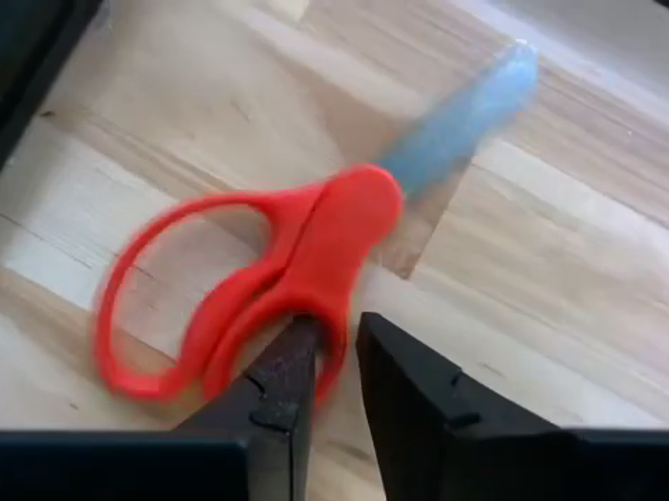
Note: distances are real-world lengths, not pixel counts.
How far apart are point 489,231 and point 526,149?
0.022m

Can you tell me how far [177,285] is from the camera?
10.2 centimetres

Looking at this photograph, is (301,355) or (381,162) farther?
(381,162)

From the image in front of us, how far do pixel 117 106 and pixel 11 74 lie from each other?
2.2 centimetres

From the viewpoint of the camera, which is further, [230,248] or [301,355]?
[230,248]

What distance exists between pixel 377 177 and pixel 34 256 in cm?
8.1

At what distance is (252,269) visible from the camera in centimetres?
9.6

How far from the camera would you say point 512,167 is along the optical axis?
0.369 feet

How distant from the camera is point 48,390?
98 mm

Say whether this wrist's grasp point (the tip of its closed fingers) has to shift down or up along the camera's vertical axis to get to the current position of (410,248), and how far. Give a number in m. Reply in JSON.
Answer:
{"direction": "up", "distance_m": 0.021}

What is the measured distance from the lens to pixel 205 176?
4.10 inches

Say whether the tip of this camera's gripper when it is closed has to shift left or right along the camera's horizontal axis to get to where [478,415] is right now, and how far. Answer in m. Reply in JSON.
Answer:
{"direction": "right", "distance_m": 0.019}

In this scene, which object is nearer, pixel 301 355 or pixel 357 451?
pixel 301 355

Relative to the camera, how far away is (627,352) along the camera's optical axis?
114mm

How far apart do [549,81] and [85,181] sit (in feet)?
0.375

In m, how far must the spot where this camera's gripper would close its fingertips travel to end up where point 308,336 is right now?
0.019

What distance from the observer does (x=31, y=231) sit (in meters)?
0.099

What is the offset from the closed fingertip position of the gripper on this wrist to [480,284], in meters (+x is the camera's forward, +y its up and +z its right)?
(0.001, 0.012, 0.034)

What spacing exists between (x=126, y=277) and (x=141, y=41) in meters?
0.056

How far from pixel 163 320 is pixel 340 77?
0.071m

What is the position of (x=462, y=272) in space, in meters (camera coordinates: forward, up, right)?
(0.110, -0.005, 0.030)

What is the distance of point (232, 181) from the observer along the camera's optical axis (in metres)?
0.105

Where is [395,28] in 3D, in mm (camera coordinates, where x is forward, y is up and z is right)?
(110, 54, 14)

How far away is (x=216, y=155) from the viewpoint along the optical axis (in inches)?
4.12

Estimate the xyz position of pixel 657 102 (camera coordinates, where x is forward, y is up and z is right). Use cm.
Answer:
(11.7, 3.6, 7.9)
